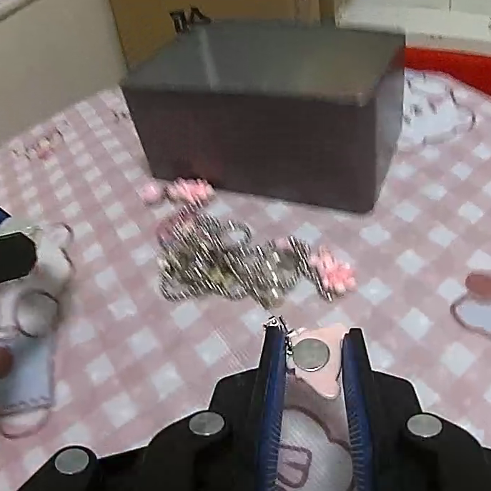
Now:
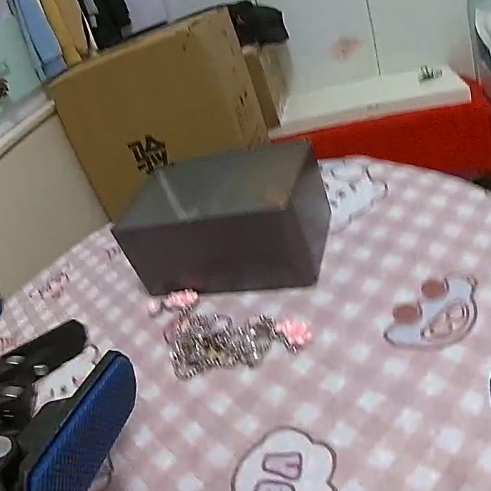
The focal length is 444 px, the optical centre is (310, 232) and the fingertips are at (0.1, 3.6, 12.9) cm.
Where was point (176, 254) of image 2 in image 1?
[195, 131]
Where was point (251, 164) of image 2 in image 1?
[323, 43]
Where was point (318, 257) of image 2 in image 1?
[379, 179]
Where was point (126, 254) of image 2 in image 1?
[135, 120]
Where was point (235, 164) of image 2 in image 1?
[301, 39]
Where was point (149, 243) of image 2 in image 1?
[164, 110]
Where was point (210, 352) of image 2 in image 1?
[214, 272]
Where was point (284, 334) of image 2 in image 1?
[318, 271]
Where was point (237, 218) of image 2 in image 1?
[291, 101]
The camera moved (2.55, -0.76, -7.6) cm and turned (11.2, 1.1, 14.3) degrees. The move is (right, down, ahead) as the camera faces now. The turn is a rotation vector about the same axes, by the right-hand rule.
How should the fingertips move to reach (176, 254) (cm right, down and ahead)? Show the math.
In image 1: (195, 131)
Lens distortion: small
Corrected for the turn = (195, 131) rotated by (-11.2, -1.1, -14.3) degrees = (178, 250)
Shift in y = 250 - 254 = -4 px, too small to triangulate
Depth ≈ 30.5 cm
Right of the camera ≈ -9.6 cm
Down from the camera ≈ 1.6 cm
Offset = (right, down, depth) - fingertips = (-9.6, 1.6, 30.5) - (0.1, 3.6, 12.9) = (-9.7, -2.0, 17.6) cm
Would closing now pinch that exact spot? no
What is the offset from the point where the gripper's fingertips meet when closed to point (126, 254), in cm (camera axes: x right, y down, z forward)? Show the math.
In image 1: (135, 120)
Lens distortion: too large to triangulate
Depth ≈ 31.4 cm
Right of the camera ≈ -13.9 cm
Down from the camera ≈ 1.6 cm
Offset = (right, down, depth) - fingertips = (-13.9, 1.6, 31.4) - (0.1, 3.6, 12.9) = (-14.0, -2.0, 18.5) cm
Would closing now pinch that exact spot? no
